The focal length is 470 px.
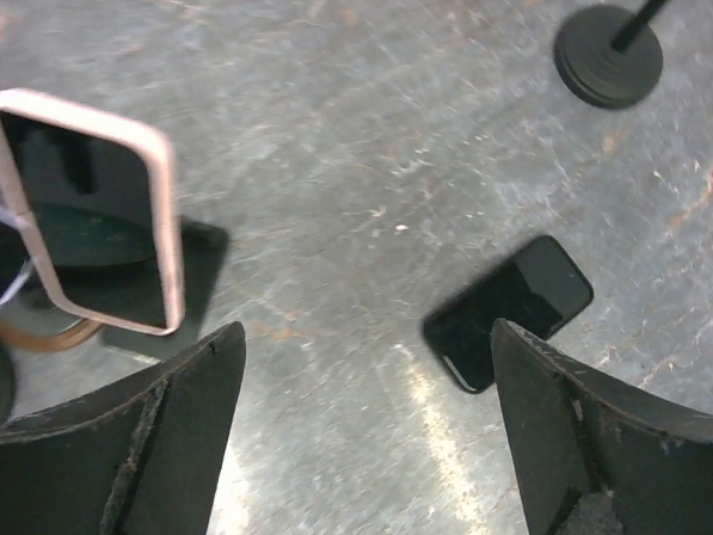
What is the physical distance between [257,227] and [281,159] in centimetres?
6.5

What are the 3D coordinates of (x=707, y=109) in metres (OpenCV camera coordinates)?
(0.367, -0.166, 0.474)

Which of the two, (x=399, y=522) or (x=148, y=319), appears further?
(x=399, y=522)

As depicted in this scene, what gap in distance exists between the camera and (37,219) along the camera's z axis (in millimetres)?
243

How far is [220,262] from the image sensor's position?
15.03 inches

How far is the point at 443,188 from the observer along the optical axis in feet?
1.39

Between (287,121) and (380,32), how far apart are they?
5.11 inches

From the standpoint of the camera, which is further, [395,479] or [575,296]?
[575,296]

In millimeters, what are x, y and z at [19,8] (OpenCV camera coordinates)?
(-289, -222, 414)

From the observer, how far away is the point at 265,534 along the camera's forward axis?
35.1cm

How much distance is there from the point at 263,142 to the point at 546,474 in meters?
0.37

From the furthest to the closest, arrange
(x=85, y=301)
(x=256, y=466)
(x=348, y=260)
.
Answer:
(x=348, y=260) > (x=256, y=466) > (x=85, y=301)

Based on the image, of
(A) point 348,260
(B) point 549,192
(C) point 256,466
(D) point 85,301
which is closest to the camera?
(D) point 85,301

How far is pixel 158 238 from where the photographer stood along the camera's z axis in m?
0.24

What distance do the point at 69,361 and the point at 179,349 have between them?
0.08 metres

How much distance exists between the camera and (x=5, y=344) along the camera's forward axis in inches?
14.11

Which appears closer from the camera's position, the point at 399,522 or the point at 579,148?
the point at 399,522

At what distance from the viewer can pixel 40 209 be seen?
0.24m

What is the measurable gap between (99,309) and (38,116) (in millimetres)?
137

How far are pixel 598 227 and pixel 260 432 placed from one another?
1.157 feet

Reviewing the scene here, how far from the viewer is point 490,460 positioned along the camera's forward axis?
1.244 feet

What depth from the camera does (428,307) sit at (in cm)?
39.9

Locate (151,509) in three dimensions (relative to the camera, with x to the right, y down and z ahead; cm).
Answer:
(-3.9, 4.5, 8.8)
